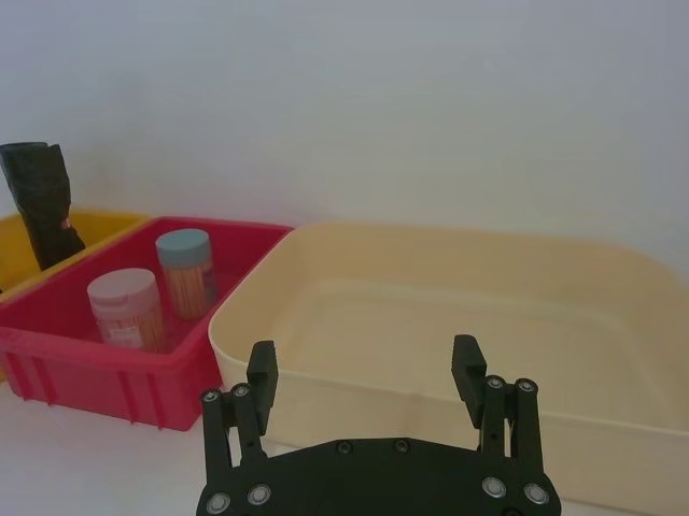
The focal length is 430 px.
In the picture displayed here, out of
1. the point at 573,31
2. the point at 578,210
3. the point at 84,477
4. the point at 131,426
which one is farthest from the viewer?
the point at 578,210

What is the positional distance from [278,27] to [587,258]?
14.97 inches

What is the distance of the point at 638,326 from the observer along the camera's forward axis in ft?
1.279

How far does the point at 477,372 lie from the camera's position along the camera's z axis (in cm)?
15.1

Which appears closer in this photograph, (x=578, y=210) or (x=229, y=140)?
(x=578, y=210)

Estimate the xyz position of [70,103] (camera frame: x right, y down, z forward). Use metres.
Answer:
(-0.323, -0.181, 0.495)

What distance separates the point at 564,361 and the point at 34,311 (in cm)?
45.7

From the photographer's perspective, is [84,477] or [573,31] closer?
[84,477]

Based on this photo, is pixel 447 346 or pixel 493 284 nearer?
pixel 447 346

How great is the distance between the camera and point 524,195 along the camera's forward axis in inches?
16.68

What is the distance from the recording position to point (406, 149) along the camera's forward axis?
431 mm

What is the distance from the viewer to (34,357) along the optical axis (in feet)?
0.950

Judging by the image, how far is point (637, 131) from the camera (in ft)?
1.242

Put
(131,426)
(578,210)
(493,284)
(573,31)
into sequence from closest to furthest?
(131,426) → (573,31) → (578,210) → (493,284)

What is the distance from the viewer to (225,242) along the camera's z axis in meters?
0.493

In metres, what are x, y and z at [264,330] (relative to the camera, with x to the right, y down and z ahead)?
(-0.073, 0.067, 0.385)

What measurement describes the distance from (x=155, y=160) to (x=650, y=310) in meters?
0.538

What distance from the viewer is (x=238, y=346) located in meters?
0.334

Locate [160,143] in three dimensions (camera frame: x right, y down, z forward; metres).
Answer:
(-0.213, -0.132, 0.490)

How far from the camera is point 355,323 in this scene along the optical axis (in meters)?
0.428

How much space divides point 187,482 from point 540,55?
435 millimetres

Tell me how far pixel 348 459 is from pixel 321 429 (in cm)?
16.1

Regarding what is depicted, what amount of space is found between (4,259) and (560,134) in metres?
0.627
